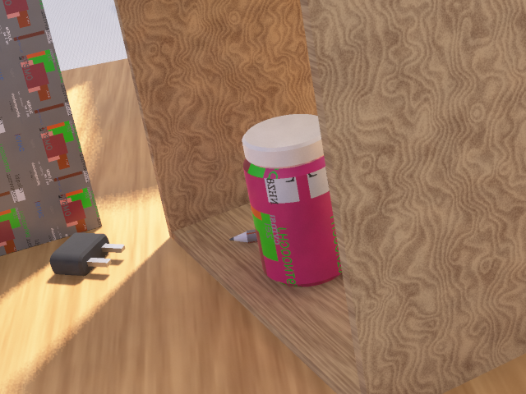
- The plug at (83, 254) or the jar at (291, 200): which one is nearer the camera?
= jar
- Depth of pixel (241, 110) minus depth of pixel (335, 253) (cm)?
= 11.4
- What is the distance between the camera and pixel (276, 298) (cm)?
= 67.8
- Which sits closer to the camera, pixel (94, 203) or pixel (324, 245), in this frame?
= pixel (324, 245)
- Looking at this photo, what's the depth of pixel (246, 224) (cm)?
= 78.5
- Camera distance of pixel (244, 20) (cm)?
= 76.5
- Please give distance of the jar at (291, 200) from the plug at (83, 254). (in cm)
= 19.7
